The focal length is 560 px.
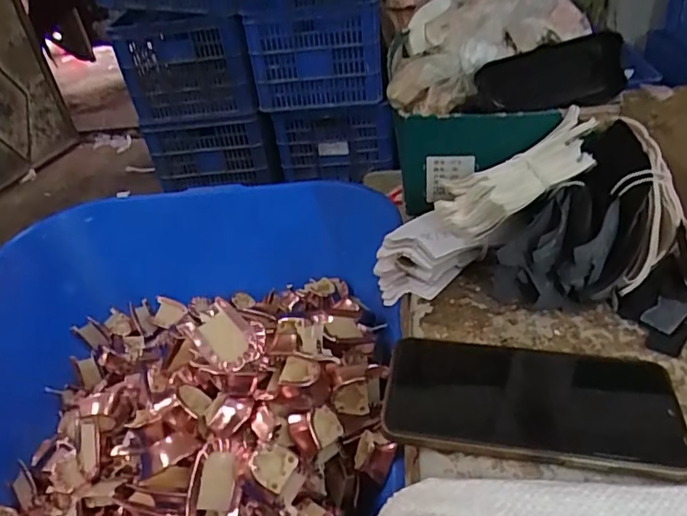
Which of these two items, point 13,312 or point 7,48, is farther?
point 7,48

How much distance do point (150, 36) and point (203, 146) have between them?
36.5cm

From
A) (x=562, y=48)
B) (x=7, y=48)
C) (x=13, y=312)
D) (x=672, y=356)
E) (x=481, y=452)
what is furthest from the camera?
(x=7, y=48)

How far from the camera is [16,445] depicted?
0.672 m

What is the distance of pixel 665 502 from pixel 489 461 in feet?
0.277

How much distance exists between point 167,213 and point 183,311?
0.494ft

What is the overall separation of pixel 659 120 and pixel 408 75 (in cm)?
33.8

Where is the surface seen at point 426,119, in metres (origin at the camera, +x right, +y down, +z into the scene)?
(0.070, -0.117, 0.474)

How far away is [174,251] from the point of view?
87.6 centimetres

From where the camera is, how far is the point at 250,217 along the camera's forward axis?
80.2cm

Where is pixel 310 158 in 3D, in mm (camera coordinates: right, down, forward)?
(-122, -365, 2050)

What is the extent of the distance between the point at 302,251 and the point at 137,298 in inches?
9.81

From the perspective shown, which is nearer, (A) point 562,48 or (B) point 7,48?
(A) point 562,48

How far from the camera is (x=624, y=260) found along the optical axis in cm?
38.3

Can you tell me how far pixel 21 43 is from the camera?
1924mm

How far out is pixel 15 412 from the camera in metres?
0.687

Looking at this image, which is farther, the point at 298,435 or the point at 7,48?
the point at 7,48

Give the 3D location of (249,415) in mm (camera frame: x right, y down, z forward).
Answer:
(-70, 118, 420)

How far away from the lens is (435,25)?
1.888 ft

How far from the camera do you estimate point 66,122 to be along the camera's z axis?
233.0cm

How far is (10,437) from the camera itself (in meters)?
0.674

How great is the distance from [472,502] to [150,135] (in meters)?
1.795

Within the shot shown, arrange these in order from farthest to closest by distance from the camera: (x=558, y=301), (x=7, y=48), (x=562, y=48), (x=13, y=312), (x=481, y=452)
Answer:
(x=7, y=48), (x=13, y=312), (x=562, y=48), (x=558, y=301), (x=481, y=452)
